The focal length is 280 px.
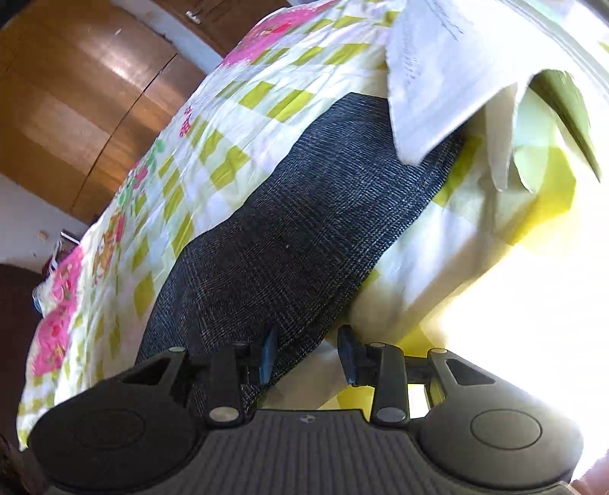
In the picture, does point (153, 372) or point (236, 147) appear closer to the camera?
point (153, 372)

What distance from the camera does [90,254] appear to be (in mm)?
974

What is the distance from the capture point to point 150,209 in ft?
1.71

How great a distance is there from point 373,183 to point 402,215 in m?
0.03

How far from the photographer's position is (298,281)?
16.8 cm

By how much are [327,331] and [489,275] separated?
0.09 m

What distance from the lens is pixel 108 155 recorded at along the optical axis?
1792 millimetres

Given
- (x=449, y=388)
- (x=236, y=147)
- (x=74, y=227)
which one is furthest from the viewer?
(x=74, y=227)

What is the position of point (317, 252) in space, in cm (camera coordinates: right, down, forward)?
(0.6, -0.7, 16.7)

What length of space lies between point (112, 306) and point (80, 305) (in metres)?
0.55

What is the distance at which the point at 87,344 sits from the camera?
0.54m

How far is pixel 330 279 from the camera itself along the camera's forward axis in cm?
15.5

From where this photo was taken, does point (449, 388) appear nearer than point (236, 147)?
Yes

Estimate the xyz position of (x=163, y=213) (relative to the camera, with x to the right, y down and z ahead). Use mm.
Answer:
(-252, -90, 450)

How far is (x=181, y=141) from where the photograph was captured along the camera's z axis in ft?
1.92

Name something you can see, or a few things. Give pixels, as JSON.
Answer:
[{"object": "wooden wardrobe", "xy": [76, 95]}, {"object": "pants", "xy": [297, 236]}]

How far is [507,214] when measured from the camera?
0.12 m

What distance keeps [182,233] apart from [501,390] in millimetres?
377
